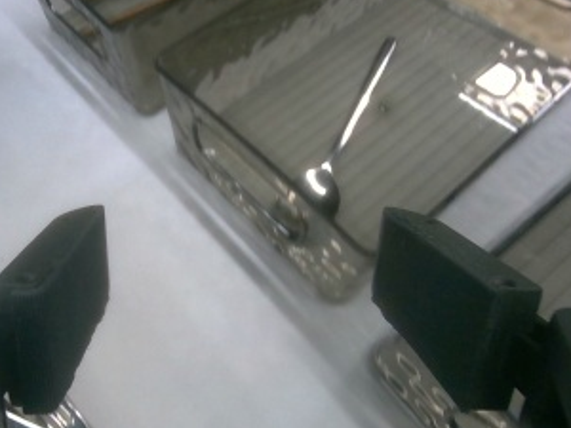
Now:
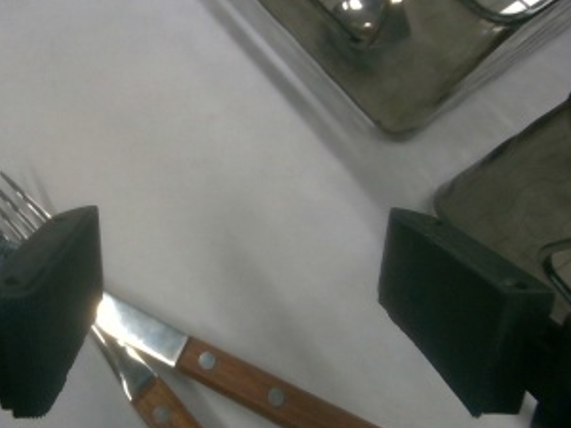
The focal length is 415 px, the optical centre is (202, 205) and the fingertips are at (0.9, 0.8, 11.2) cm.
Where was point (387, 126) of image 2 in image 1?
[329, 295]
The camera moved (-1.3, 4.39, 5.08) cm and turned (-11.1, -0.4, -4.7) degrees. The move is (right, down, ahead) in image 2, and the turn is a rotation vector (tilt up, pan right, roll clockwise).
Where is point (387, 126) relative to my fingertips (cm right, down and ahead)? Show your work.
In image 1: (329, 295)
Lens distortion: small
With the camera's turn undone = (329, 295) rotated by (11.1, 0.4, 4.7) degrees = (325, 223)
Disparity in y = 223 − 126 = 97 px
Pixels from centre = 223 − 205 = 18 px
Depth = (focal length × move down − pixels from centre × move ahead) / disparity = (415 × 4.39 − 18 × 5.08) / 97 = (1821.85 − 91.44) / 97 = 1730.41 / 97 = 17.8 cm
Right of the camera = (x − centre x) × depth / focal length = (387 − 202) × 17.8 / 415 = 7.9 cm
Down from the camera = (y − centre y) × depth / focal length = (126 − 205) × 17.8 / 415 = -3.4 cm
From the fingertips = (right, down, depth) − fingertips = (7.9, -3.4, 17.8) − (0.9, 0.8, 11.2) = (7.0, -4.2, 6.6) cm
Between the fingers? no
